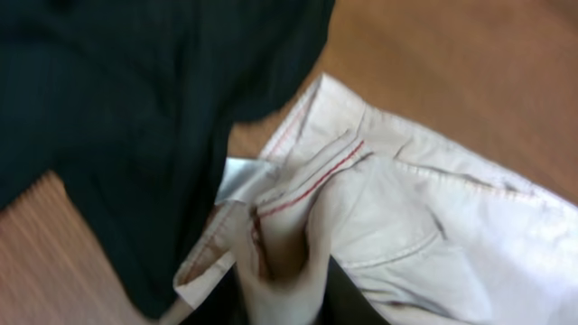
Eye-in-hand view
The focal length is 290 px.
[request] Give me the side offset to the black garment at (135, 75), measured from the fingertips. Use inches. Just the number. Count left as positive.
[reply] 4.1
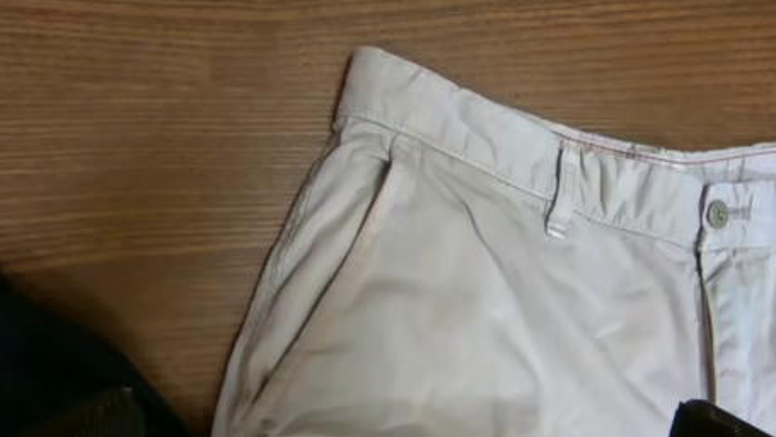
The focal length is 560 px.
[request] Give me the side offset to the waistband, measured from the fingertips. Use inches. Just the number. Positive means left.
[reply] -5.5
